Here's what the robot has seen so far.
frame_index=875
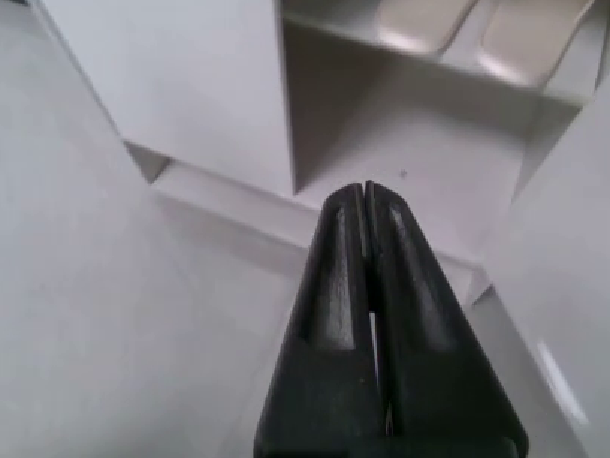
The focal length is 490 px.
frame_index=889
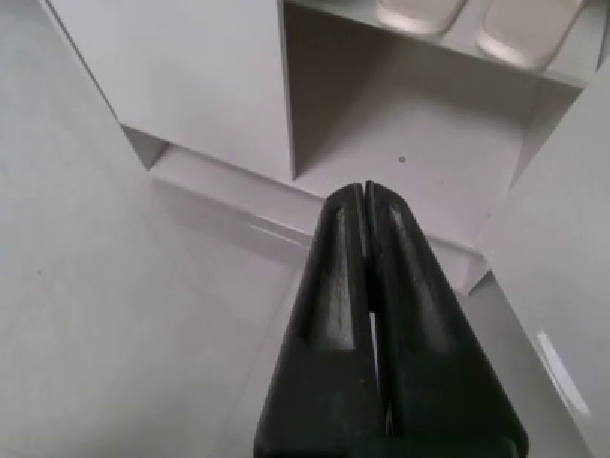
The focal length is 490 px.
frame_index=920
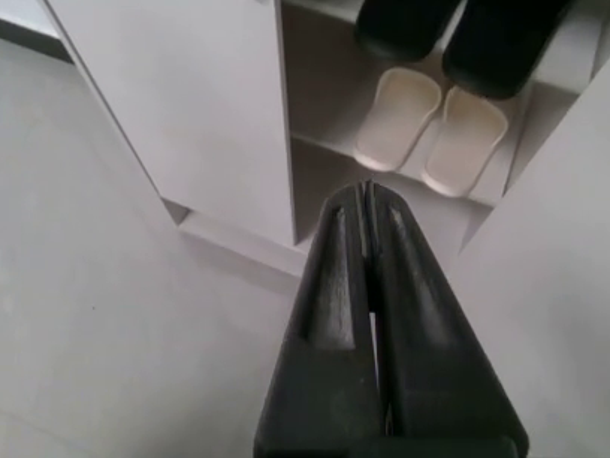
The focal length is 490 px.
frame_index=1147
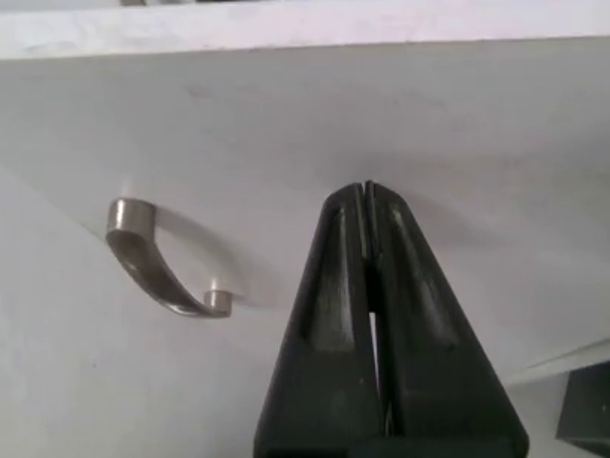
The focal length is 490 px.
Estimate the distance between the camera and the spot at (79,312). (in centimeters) 98.4
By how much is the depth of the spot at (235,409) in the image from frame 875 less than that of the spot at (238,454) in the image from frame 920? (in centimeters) 18.1
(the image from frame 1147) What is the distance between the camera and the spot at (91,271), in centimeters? 102.0
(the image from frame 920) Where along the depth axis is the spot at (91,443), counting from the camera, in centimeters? 93.2
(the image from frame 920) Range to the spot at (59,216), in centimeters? 112.7
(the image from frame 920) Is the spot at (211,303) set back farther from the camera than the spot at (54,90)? no
